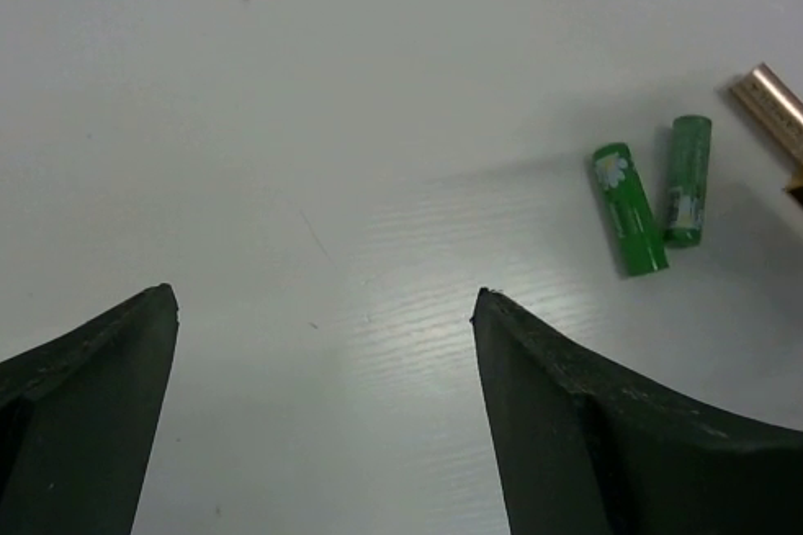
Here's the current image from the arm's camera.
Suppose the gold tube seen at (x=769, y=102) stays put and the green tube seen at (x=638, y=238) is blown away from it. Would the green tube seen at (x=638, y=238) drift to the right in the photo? no
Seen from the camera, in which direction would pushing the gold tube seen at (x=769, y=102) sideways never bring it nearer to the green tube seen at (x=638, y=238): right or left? right
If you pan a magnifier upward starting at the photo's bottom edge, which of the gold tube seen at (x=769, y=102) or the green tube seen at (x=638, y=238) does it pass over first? the green tube
